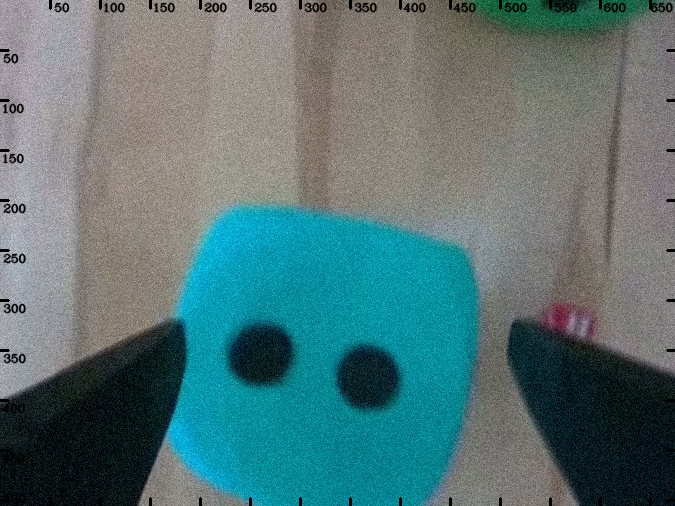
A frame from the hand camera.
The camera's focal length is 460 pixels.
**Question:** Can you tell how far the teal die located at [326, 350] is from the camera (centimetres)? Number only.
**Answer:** 10.9

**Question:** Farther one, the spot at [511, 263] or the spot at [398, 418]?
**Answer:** spot at [511, 263]

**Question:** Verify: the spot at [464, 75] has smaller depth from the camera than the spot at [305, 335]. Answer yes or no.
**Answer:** No.

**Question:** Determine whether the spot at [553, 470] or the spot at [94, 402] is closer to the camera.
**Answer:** spot at [94, 402]

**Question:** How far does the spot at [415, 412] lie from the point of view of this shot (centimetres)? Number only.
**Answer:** 10.7

